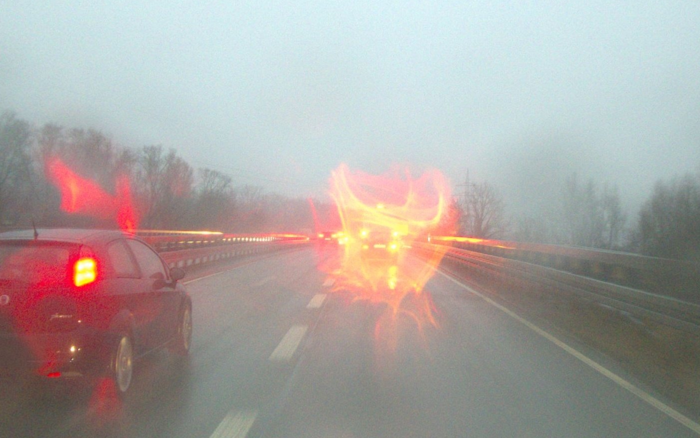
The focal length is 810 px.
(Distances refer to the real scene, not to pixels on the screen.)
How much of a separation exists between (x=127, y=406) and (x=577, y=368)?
5.20 metres

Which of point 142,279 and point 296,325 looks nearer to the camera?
point 142,279

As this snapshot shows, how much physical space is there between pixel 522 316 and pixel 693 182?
4291mm

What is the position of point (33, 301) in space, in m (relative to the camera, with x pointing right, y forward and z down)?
(-2.21, 5.75, 0.55)

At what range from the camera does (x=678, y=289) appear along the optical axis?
9785mm

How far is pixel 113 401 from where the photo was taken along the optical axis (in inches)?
264

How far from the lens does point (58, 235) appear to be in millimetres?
6039

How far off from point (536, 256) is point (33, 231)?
14.7m

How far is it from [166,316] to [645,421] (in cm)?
479

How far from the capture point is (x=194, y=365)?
904cm

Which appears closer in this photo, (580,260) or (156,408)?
(156,408)

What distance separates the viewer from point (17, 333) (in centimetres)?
556

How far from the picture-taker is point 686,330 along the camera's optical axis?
9204mm

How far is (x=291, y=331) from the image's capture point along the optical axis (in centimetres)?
1168

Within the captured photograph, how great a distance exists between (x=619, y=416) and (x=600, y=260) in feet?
22.6

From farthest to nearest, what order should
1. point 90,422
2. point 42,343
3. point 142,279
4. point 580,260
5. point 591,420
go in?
point 580,260 → point 142,279 → point 591,420 → point 90,422 → point 42,343

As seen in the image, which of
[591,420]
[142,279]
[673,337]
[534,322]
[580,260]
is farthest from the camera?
[580,260]

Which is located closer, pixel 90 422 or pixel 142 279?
pixel 90 422

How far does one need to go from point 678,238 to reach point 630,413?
31.8 ft

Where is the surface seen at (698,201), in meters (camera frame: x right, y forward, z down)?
(6.67, 15.22, -0.32)

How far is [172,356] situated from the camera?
27.8 ft

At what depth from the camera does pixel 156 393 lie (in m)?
7.34

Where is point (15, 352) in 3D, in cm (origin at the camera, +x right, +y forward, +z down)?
(-225, 552, 86)
